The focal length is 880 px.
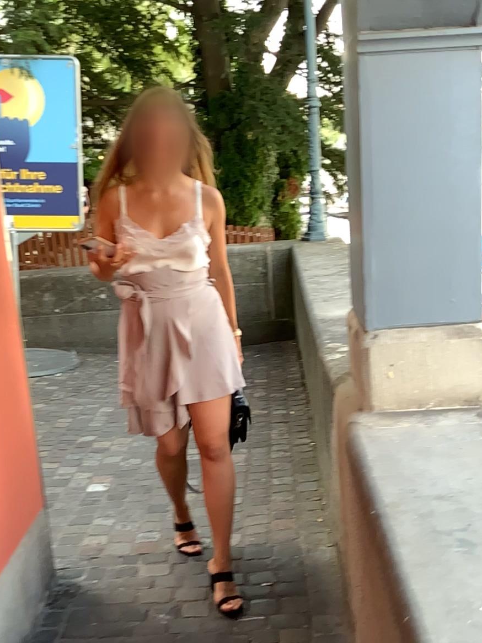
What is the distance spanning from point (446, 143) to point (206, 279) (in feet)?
2.94

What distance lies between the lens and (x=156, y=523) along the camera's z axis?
3492mm

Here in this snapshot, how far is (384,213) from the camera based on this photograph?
232cm

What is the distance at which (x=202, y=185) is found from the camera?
2.85 m

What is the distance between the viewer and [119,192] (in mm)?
2753

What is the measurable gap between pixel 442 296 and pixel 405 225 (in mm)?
212

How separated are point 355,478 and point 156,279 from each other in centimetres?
101

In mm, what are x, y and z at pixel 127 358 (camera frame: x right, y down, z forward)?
(-365, 119, 2836)

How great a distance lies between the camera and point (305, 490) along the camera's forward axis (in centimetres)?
376

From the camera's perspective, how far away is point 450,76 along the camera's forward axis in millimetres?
2242

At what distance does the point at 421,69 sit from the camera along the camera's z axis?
2.24m

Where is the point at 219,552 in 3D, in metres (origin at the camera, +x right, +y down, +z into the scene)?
(-0.07, 0.72, 2.72)

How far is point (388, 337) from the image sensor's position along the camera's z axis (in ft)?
7.76

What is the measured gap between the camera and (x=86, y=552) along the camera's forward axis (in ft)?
10.6

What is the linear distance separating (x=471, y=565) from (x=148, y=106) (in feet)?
5.48

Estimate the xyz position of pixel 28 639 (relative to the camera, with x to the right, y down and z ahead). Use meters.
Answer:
(-0.64, 0.96, 2.60)
